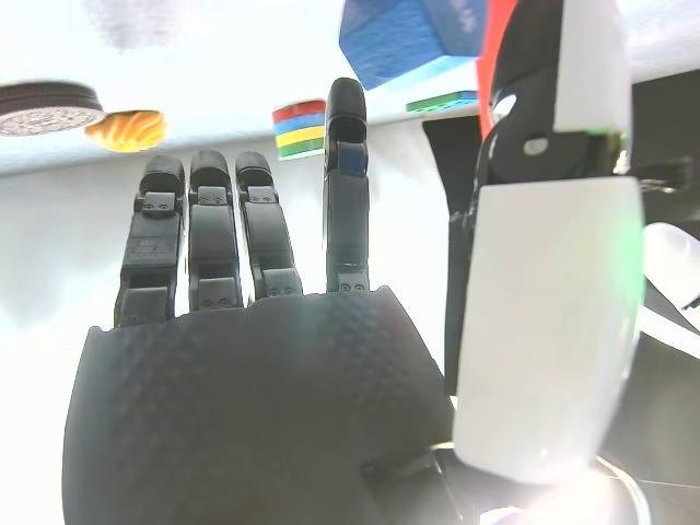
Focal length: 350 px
Operator: In the actual world, the surface at (477, 32) is how far from the surface at (84, 176), in cm?
Robot: About 37.8cm.
Operator: Tell me which of the surface at (32, 305) and the surface at (477, 32) sits nearer to the lens.
Robot: The surface at (477, 32).
Operator: how far between the surface at (81, 73) and the surface at (50, 245)
In cm, please.
Robot: About 25.2cm.
